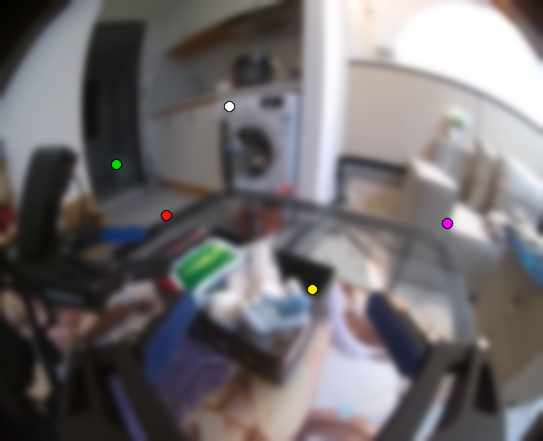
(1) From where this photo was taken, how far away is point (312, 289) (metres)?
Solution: approximately 0.24 m
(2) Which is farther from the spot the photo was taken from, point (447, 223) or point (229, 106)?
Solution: point (229, 106)
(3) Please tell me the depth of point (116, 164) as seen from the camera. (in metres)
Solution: approximately 2.12 m
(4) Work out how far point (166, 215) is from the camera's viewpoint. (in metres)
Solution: approximately 1.49 m
